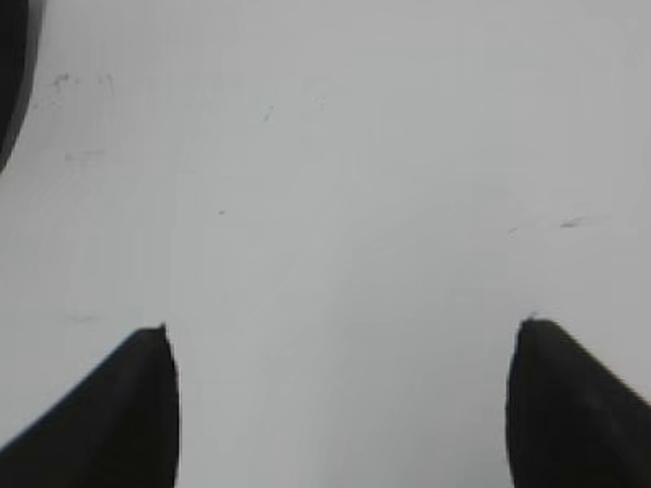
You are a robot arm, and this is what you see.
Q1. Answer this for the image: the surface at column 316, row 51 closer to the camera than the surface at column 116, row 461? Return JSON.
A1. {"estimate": false}

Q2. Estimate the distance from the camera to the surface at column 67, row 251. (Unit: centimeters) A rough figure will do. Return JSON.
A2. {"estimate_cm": 39}

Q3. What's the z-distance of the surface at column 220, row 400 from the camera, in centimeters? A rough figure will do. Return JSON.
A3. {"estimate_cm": 35}

